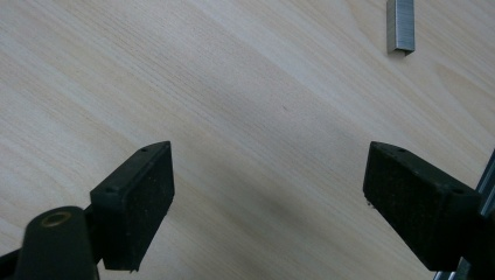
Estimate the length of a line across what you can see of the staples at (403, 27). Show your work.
Physical size ≈ 1.5 cm
Opposite edges: (387, 27), (413, 27)
Apparent size = 413 - 387 = 26 px
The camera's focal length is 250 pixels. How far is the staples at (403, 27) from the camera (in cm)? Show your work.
Distance from the camera = focal length * physical size / apparent size = 250 * 1.5 / 26 = 14.4 cm
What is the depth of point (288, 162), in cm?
13.9
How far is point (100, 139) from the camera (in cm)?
12.7
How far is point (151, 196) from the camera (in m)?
0.076
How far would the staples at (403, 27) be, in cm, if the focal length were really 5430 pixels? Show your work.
Distance from the camera = focal length * physical size / apparent size = 5430 * 1.5 / 26 = 313.3 cm
